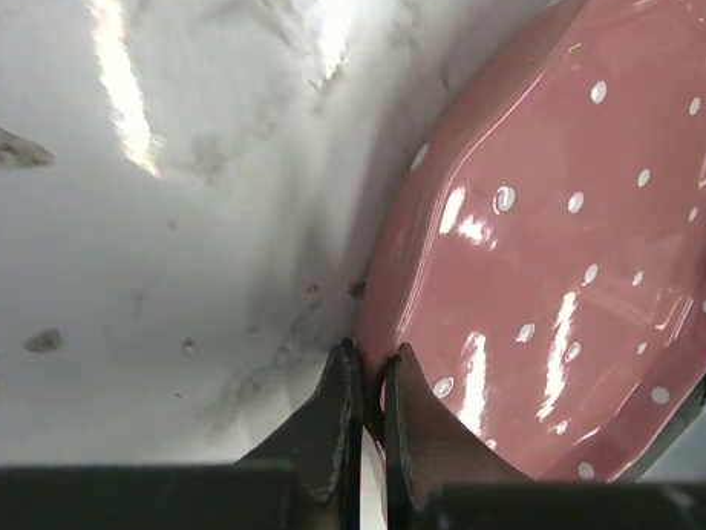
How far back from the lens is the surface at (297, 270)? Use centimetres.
13.4 centimetres from the camera.
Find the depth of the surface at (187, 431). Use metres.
0.134 metres, roughly.
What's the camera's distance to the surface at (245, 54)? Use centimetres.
Roughly 10.4 centimetres from the viewpoint.
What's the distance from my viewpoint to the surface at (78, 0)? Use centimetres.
Estimated at 8.5 centimetres.
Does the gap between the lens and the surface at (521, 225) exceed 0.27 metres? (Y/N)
N
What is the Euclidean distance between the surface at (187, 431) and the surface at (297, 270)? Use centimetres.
Close to 4.3 centimetres.
